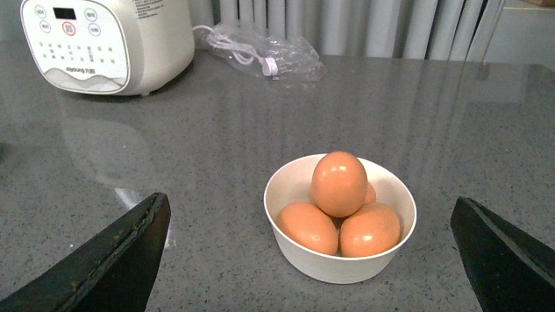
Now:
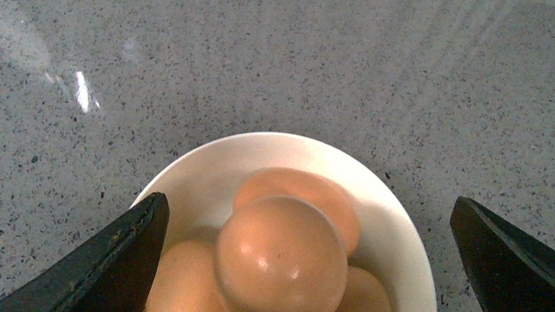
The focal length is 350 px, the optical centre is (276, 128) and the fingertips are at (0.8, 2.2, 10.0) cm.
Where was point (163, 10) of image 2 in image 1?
[240, 124]
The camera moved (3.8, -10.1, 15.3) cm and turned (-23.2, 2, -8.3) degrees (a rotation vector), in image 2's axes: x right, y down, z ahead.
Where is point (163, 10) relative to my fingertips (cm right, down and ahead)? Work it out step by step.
Same point in image 1: (240, 124)
Lens distortion: small
Without the rotation = (240, 124) rotated by (23.2, -2, 8.3) degrees = (236, -34)
Shift in x = 236 − 163 = 73 px
Pixels from centre = 236 − 276 = -40 px
Depth = (focal length × move right − pixels from centre × move ahead) ÷ shift = (350 × 3.8 − (-40) × 15.3) ÷ 73 = (1330 − (-612)) ÷ 73 = 1942 ÷ 73 = 26.6 cm
Right of the camera = (x − centre x) × depth ÷ focal length = (163 − 276) × 26.6 ÷ 350 = -8.6 cm
Down from the camera = (y − centre y) × depth ÷ focal length = (10 − 128) × 26.6 ÷ 350 = -9.0 cm
From the fingertips = (right, down, depth) − fingertips = (-8.6, -9.0, 26.6) − (0.8, 2.2, 10.0) = (-9.4, -11.2, 16.6) cm
Between the fingers? no
